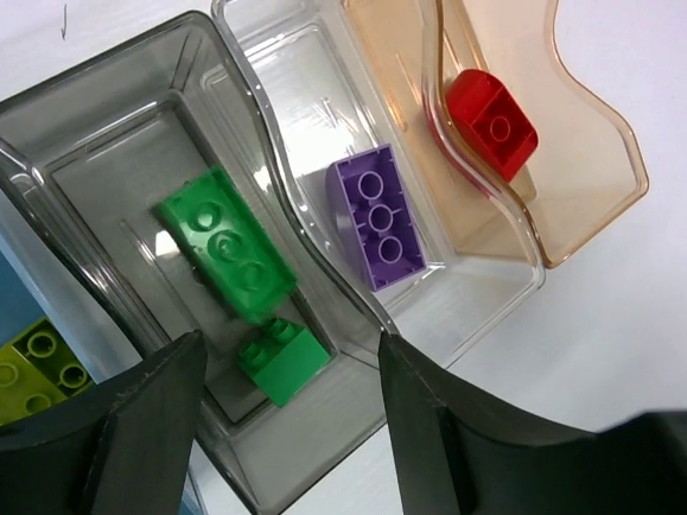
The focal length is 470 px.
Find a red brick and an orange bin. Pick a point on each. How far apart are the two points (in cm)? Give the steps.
Red brick: pixel (491, 122), depth: about 24.0 cm
Orange bin: pixel (592, 154), depth: about 24.0 cm
Offset in the image plane: about 5.6 cm
Depth offset = 24.0 - 24.0 = 0.0 cm
Straight-line distance = sqrt(offset in the image plane^2 + depth offset^2) = sqrt(5.6^2 + 0.0^2) = 5.6 cm
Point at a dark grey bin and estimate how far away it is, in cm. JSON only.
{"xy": [82, 112], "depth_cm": 17.1}
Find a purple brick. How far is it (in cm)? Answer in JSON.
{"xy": [379, 220], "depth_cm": 22.5}
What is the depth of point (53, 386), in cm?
17.3
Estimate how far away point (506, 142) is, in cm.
24.6
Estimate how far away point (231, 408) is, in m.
0.224
